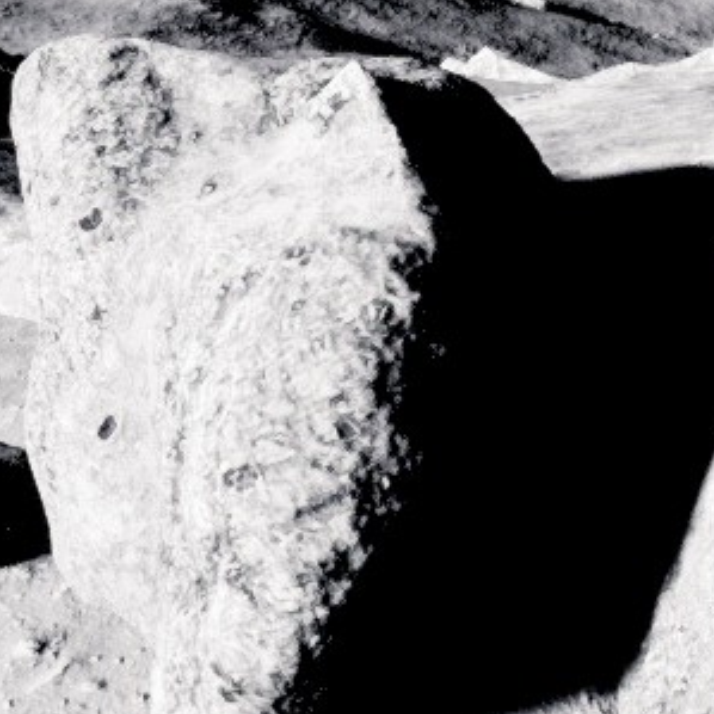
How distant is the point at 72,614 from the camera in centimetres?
376

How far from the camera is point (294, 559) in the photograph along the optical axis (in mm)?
2144

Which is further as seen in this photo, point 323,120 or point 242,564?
point 323,120

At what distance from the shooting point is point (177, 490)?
2.62 metres

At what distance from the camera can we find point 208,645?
7.75 ft

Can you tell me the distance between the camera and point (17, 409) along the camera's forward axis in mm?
6457

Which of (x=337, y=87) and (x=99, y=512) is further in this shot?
(x=99, y=512)

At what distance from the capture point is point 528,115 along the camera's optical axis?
7.54m

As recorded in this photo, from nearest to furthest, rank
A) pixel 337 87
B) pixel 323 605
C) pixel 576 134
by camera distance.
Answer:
1. pixel 323 605
2. pixel 337 87
3. pixel 576 134

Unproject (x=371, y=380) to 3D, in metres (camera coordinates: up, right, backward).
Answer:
(-0.07, 0.05, -2.11)

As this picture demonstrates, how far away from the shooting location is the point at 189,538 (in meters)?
2.49

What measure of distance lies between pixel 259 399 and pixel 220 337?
1.15 ft

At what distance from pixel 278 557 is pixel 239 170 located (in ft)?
5.17

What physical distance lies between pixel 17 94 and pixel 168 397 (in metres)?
1.81

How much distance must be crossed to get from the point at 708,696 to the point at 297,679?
1149mm

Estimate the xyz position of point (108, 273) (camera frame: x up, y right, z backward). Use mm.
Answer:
(321, -916, -3237)

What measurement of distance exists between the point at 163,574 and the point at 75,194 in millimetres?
1536

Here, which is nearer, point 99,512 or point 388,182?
point 388,182

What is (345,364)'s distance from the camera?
2.13 meters

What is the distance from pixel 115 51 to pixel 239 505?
89.1 inches

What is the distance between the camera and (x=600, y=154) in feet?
15.2

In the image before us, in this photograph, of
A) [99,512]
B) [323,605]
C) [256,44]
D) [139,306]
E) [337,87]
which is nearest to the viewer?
[323,605]

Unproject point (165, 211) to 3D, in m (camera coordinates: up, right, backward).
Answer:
(0.55, -0.68, -3.11)
